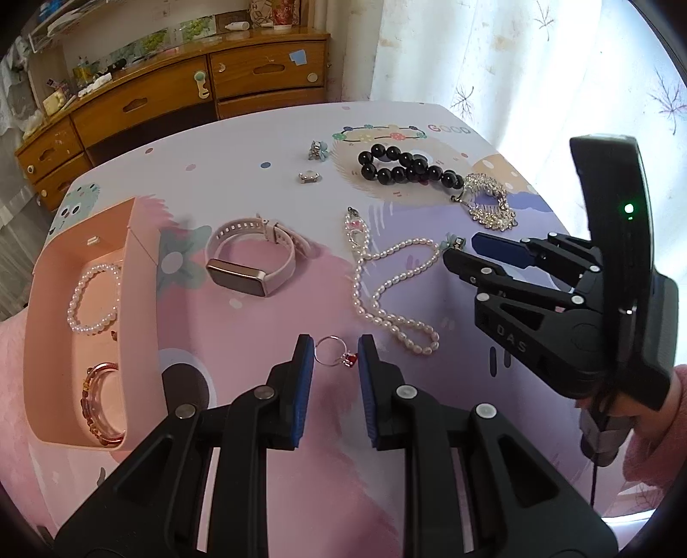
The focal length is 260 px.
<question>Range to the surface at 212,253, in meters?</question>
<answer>0.185</answer>
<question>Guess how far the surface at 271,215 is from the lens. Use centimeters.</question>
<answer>21.9</answer>
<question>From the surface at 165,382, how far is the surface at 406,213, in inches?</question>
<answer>9.3</answer>
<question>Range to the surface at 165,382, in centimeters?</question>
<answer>13.8</answer>
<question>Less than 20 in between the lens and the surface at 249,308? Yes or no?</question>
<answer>yes</answer>
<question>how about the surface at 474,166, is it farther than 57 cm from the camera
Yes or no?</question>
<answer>no</answer>
